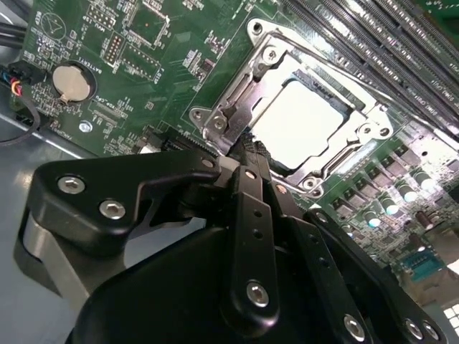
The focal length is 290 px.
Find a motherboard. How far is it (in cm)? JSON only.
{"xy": [144, 72], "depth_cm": 15.3}
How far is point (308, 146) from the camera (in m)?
0.165
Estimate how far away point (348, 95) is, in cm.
15.3
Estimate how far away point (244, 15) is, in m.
0.136
